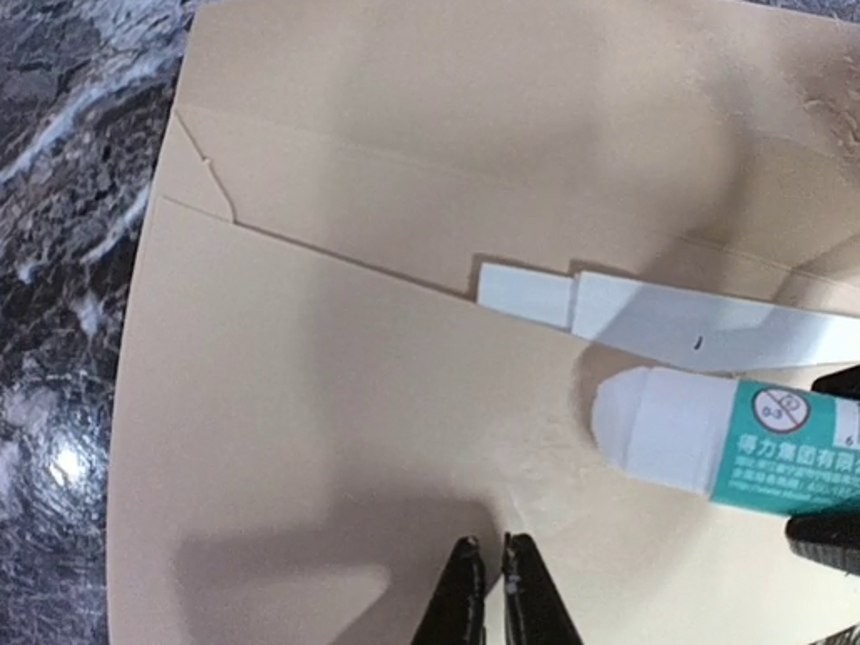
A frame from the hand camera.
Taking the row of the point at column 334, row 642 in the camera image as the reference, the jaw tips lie above it.
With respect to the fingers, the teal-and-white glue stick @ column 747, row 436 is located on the right.
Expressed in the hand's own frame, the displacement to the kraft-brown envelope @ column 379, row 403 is 0.019 m to the left, 0.028 m up and 0.011 m forward.
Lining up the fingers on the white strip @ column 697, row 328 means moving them 0.042 m to the right and 0.027 m up.
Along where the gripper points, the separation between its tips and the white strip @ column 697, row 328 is 0.036 m.
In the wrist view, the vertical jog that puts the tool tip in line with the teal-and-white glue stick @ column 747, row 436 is 0.026 m up.
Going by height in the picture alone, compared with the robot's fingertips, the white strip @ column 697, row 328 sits higher.
